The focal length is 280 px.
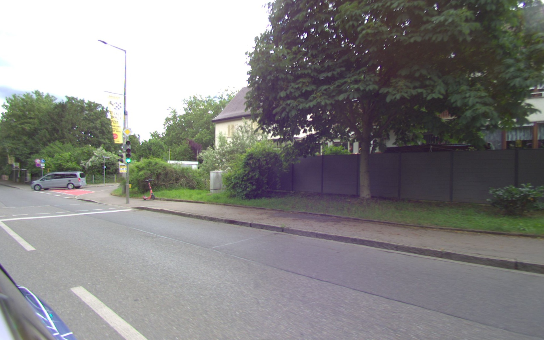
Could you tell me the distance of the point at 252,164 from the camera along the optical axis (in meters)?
13.7

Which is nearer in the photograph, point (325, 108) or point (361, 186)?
point (325, 108)

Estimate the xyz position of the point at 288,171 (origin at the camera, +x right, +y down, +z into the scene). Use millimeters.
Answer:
(1055, 132, 14404)

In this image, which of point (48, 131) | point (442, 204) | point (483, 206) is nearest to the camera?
point (483, 206)

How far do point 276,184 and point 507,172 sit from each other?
9979mm

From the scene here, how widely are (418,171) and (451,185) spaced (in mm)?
1210

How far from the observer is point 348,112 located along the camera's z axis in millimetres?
11088

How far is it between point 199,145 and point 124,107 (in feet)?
105

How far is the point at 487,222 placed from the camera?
24.0ft

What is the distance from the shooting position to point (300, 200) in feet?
41.1

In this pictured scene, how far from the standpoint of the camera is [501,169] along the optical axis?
955 centimetres

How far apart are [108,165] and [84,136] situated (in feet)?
48.0

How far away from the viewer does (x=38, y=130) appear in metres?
46.1

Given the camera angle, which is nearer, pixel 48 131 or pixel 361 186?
pixel 361 186

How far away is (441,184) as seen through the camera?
10.7 meters

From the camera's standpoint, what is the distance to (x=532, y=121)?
271 inches

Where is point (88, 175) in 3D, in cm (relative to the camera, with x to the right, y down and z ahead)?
(-2375, 83, 3744)

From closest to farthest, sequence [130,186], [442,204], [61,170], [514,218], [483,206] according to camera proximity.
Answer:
1. [514,218]
2. [483,206]
3. [442,204]
4. [130,186]
5. [61,170]

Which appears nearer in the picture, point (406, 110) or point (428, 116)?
point (428, 116)

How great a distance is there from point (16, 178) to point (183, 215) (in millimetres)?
62083

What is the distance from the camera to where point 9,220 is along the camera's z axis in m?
10.2

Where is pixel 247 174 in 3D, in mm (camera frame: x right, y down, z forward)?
(-996, 266, 13609)

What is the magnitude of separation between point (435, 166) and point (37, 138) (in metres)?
52.8
